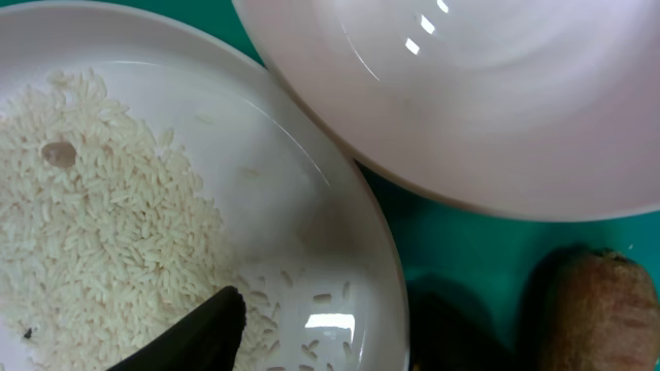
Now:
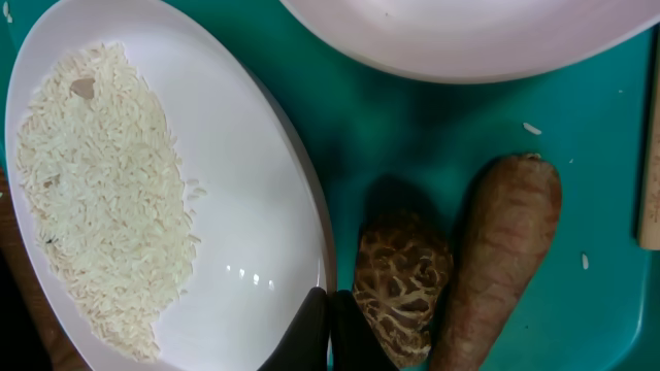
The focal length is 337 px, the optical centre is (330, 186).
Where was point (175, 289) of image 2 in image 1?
out of view
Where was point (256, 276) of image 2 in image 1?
out of view
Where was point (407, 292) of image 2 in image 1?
out of view
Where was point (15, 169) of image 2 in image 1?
out of view
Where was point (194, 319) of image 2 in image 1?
out of view
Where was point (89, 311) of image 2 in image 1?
out of view
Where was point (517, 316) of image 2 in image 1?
out of view
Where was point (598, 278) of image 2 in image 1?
out of view
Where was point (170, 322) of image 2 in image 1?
out of view
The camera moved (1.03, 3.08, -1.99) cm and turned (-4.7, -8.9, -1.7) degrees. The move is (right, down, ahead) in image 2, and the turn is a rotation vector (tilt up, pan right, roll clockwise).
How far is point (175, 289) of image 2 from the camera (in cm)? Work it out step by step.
Match in image 1: out of view, so can't triangulate
Estimated depth ≈ 15.9 cm
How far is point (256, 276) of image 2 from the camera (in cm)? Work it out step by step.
Match in image 1: out of view, so can't triangulate
Estimated depth ≈ 14.5 cm
